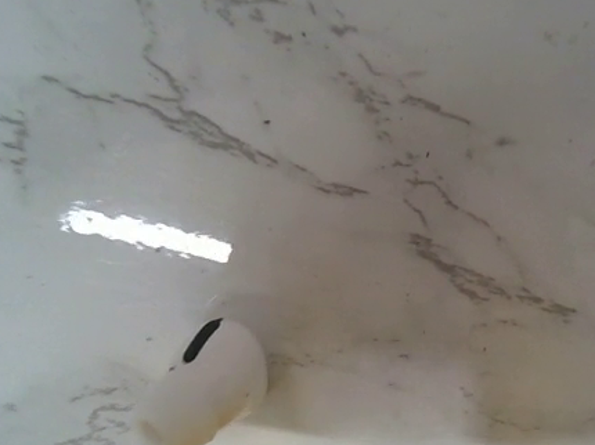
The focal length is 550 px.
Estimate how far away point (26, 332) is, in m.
0.096
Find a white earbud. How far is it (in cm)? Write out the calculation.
Location: (216, 384)
Endpoints: (172, 367), (234, 418)
Apparent span = √((234 − 172)² + (418 − 367)²) = 80 px
Actual span ≈ 1.3 cm
Distance = focal length × actual span / apparent span = 550 × 1.3 / 80 = 8.9 cm
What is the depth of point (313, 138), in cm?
7.8
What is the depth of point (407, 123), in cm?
7.6
